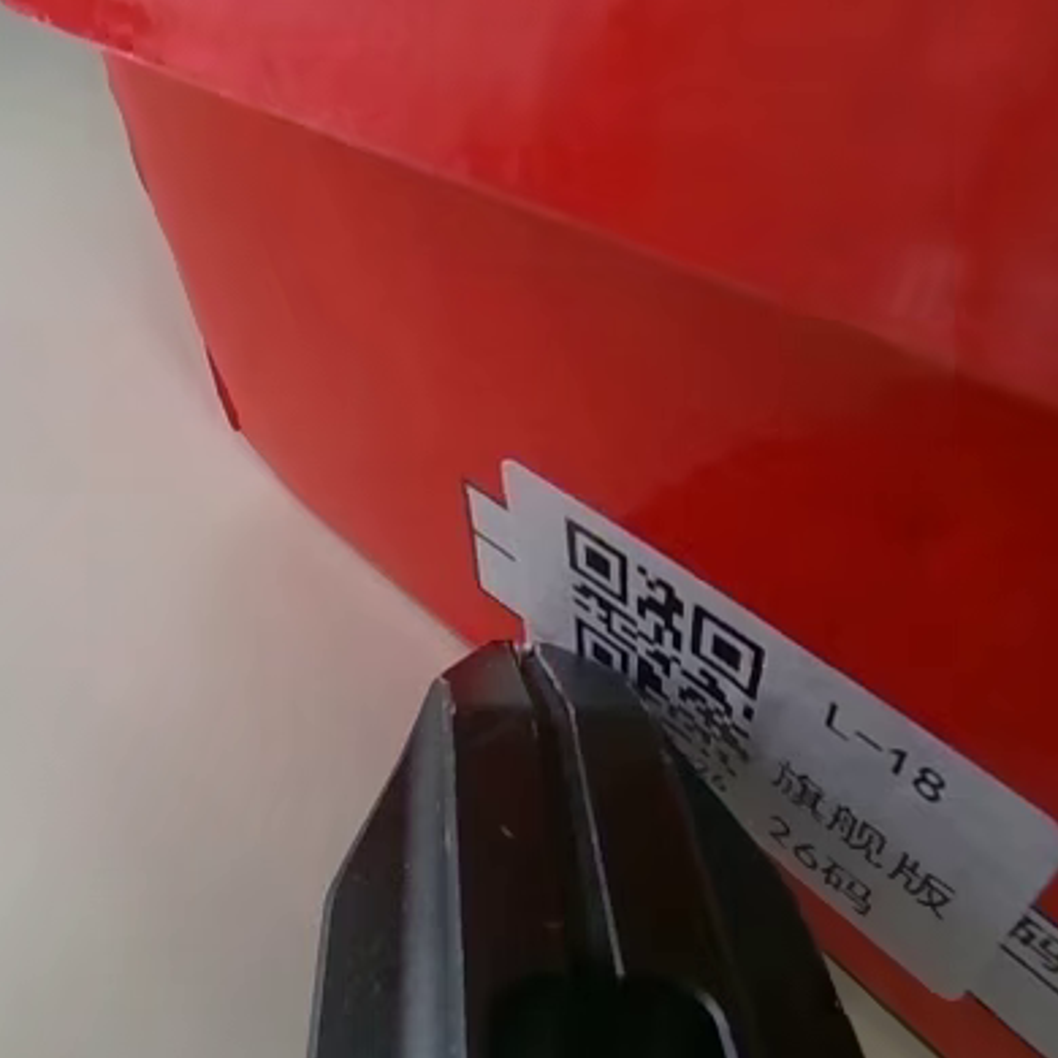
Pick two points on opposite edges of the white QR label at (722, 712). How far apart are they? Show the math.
Real size ≈ 5.4 cm
Edge pixels: (479, 538), (1017, 922)
Size in the image = √((1017 − 479)² + (922 − 538)²) = 661 px
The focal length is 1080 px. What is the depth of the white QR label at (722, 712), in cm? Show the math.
Depth = focal length × real size ÷ size in the image = 1080 × 5.4 ÷ 661 = 8.8 cm
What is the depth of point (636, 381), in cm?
7.1
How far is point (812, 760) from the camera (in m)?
0.081
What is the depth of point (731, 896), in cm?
6.9
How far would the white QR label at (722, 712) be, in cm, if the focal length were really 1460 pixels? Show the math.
Depth = focal length × real size ÷ size in the image = 1460 × 5.4 ÷ 661 = 11.9 cm
